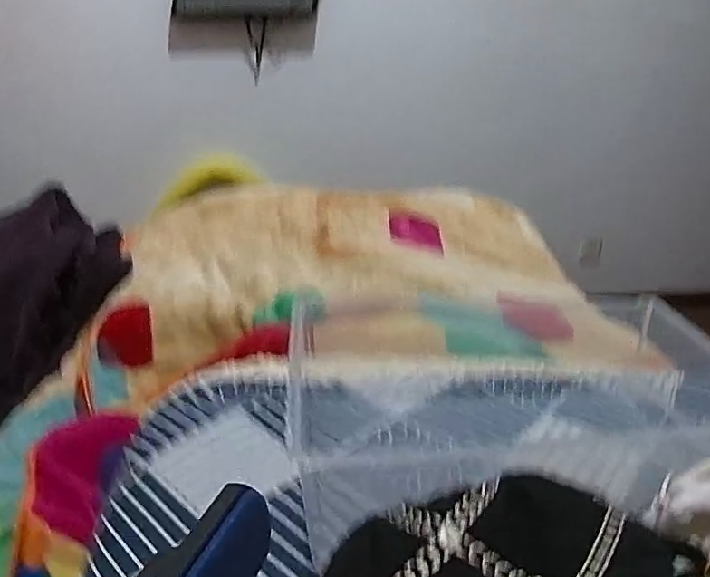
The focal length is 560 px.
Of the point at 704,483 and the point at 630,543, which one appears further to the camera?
the point at 704,483

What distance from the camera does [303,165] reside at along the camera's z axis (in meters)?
1.596

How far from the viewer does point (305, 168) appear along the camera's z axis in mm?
1601

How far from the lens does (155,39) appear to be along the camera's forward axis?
4.508 ft

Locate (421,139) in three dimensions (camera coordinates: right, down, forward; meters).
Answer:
(0.185, -0.445, 1.625)

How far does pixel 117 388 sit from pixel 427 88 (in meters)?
1.275

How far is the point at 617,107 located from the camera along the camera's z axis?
167.0 cm

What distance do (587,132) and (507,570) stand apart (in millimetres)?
1814

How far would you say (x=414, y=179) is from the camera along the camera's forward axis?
1.672 meters

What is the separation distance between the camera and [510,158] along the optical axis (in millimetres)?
1695

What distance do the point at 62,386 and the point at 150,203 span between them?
1.048m

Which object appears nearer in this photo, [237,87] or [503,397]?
[503,397]

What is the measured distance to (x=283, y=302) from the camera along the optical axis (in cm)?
68.5

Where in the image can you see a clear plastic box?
(491, 381)

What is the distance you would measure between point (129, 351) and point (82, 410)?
0.105 metres

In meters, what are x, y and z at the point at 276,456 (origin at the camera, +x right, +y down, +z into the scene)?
(-0.048, 0.093, 0.308)

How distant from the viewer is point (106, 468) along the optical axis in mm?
477

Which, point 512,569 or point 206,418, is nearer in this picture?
point 512,569
